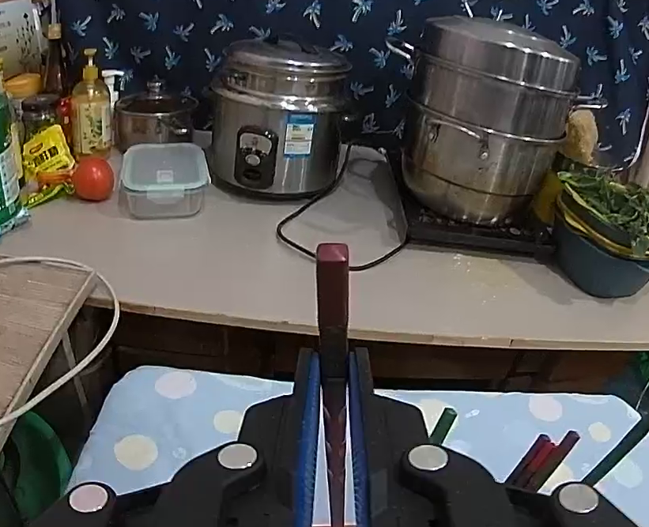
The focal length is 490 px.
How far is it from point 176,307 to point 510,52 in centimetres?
58.7

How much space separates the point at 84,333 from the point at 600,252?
836mm

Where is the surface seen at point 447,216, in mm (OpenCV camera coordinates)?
(207, -78, 803)

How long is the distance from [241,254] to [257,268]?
0.039 metres

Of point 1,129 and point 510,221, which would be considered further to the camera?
point 510,221

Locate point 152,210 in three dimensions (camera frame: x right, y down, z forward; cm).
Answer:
(-27.9, -8.3, 75.0)

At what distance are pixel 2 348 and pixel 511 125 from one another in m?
0.748

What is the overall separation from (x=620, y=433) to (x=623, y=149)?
71.5cm

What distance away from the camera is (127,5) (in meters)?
0.921

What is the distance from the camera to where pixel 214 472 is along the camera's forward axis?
0.243 ft

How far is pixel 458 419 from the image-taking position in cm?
53.5

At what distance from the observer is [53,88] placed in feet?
2.768

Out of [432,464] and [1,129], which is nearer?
[432,464]

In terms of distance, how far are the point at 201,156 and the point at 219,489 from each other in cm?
81.9

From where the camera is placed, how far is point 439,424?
264 mm

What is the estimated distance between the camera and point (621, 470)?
468 millimetres

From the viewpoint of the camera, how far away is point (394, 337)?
0.616 metres

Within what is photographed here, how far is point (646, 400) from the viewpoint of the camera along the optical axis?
2.907 feet

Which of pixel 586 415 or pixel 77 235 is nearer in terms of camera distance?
pixel 586 415

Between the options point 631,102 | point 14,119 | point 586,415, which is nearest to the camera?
point 586,415

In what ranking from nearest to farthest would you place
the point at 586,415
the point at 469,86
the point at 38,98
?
the point at 586,415
the point at 469,86
the point at 38,98

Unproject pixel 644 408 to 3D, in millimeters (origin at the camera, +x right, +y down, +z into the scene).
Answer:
(722, 342, 896)

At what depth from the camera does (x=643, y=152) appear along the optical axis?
955 millimetres
